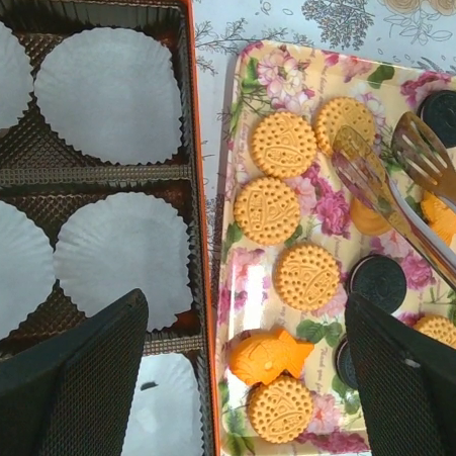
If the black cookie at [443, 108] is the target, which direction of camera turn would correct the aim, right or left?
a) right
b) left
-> a
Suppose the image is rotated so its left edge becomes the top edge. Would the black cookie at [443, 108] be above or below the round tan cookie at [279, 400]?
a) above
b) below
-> b
